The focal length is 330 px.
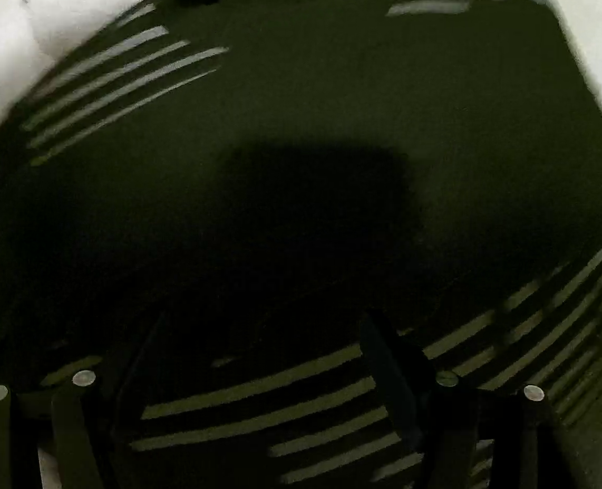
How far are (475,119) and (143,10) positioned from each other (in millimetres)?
218

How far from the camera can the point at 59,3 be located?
14.3 centimetres

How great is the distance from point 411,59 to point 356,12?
0.045m

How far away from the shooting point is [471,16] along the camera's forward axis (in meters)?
0.157

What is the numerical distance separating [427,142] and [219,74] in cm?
11.1

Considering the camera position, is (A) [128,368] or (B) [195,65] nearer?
(A) [128,368]

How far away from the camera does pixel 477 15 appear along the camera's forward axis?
0.516ft

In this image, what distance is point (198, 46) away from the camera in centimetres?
15.2

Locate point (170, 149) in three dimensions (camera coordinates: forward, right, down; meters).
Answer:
(0.144, -0.063, -0.046)

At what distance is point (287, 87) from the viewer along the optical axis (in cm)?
14.8

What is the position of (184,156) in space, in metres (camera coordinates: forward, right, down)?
(0.144, -0.055, -0.042)

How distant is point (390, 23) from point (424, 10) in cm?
3.2

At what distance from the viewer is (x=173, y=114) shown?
146 millimetres

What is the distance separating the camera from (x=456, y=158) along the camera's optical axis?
145mm

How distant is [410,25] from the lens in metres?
0.155

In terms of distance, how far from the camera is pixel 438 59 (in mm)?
152

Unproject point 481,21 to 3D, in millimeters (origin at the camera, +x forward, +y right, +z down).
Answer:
(157, 129, -146)

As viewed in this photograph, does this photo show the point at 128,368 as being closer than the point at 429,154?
Yes

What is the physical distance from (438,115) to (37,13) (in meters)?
0.300

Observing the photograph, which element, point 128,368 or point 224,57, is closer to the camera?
point 128,368

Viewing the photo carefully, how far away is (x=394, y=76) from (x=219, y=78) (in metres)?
0.092
